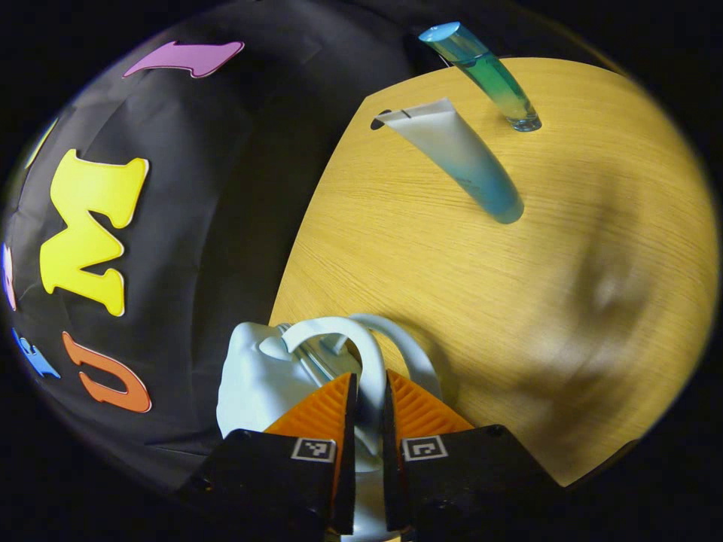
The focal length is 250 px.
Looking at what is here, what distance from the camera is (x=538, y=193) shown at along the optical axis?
0.150 m

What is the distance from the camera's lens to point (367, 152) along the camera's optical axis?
1.158 feet

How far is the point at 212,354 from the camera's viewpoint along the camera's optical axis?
1.453 ft

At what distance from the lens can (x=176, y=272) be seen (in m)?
0.354

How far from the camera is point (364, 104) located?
439 millimetres

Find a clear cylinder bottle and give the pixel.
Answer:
[486,76]

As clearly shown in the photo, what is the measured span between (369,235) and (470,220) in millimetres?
137

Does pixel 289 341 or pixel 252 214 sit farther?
pixel 252 214

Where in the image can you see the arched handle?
(354, 333)

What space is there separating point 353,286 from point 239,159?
335 mm

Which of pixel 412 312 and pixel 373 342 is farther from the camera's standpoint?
pixel 412 312

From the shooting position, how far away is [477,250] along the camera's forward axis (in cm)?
18.9

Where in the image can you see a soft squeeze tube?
(462, 161)

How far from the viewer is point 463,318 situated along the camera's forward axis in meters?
0.184

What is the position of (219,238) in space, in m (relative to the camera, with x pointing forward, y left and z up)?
(0.384, 0.264, 0.069)

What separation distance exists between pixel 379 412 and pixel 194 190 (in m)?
0.453

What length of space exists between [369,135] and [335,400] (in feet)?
1.452

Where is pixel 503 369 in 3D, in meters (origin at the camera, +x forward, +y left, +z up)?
(0.145, -0.108, -0.086)

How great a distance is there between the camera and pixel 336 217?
37.5 cm

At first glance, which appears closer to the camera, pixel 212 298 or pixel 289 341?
pixel 289 341
